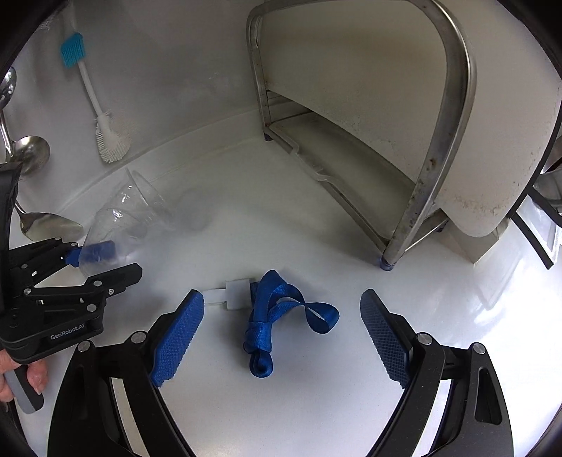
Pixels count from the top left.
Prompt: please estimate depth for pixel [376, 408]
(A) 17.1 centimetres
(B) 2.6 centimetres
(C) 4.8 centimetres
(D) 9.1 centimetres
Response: (D) 9.1 centimetres

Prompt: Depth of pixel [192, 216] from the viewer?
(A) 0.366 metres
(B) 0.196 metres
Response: (B) 0.196 metres

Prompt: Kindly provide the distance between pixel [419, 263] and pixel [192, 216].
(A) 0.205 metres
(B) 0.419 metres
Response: (A) 0.205 metres

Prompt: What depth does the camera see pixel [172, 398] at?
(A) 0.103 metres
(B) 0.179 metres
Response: (A) 0.103 metres

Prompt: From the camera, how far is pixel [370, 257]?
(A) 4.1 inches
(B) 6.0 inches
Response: (B) 6.0 inches

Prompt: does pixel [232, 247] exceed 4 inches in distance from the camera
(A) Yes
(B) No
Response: (A) Yes

